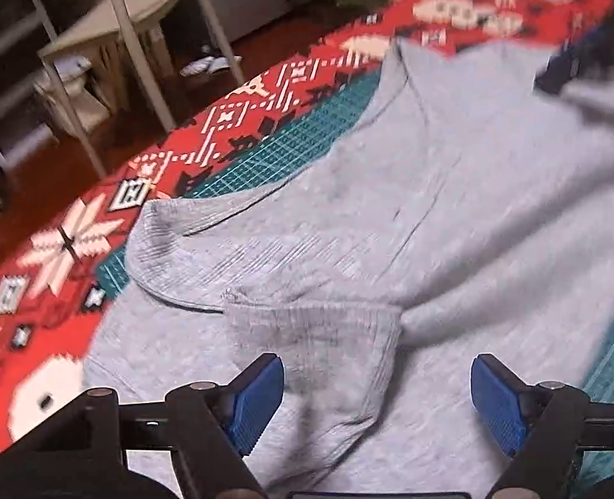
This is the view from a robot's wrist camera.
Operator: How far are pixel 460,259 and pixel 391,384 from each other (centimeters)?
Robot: Around 6.6 cm
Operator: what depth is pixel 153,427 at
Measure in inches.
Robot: Around 3.4 in
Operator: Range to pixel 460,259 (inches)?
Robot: Around 8.2 in
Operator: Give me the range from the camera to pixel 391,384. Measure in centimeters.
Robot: Around 19.9 cm
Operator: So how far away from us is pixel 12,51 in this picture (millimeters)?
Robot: Around 1377 mm
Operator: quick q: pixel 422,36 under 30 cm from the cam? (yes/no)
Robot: No
